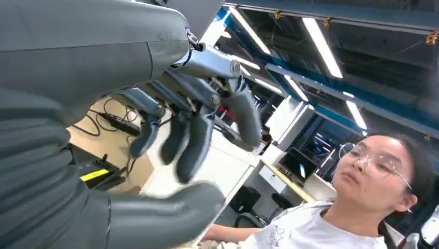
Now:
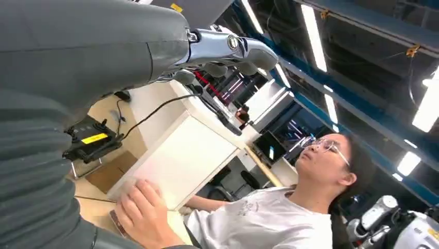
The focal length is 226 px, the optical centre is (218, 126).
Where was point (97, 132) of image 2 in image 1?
[97, 169]
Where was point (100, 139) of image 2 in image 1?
[99, 175]
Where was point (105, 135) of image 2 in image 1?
[106, 171]
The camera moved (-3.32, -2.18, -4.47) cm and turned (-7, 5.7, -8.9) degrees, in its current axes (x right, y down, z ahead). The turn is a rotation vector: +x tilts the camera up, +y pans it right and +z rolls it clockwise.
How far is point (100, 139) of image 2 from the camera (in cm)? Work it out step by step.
Match in image 1: (99, 175)
Lens distortion: small
Without the rotation = (99, 175) rotated by (7, -5.7, 8.9) degrees = (66, 127)
Shift in x = 66 - 100 = -34 px
Pixels from centre = 66 - 218 = -152 px
Depth = (focal length × move right - pixels from centre × move ahead) / shift = (226 × (-3.32) - (-152) × (-4.47)) / (-34) = (-750.32 - 679.44) / (-34) = -1429.76 / (-34) = 42.1 cm
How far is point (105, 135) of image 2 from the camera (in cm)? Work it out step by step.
Match in image 1: (106, 171)
Lens distortion: small
Without the rotation = (106, 171) rotated by (7, -5.7, 8.9) degrees = (74, 124)
Shift in x = 74 - 105 = -31 px
Pixels from centre = 74 - 218 = -144 px
Depth = (focal length × move right - pixels from centre × move ahead) / shift = (226 × (-3.32) - (-144) × (-4.47)) / (-31) = (-750.32 - 643.68) / (-31) = -1394 / (-31) = 45.0 cm
